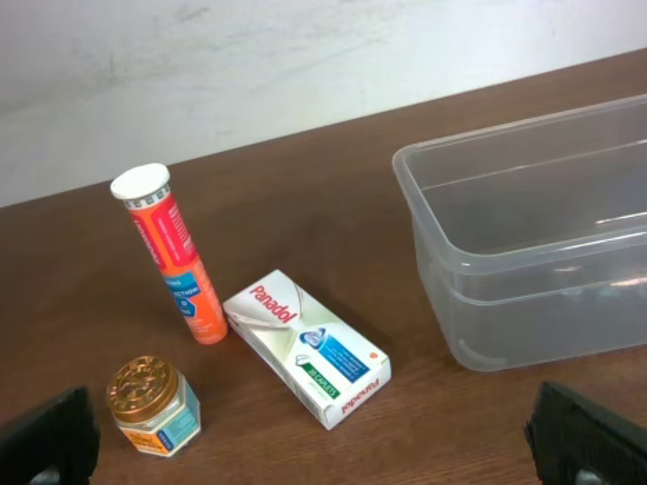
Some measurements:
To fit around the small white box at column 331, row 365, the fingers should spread 5.1 cm.
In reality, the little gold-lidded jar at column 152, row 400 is 5.6 cm wide.
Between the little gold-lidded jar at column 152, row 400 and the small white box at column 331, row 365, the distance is 10.1 cm.
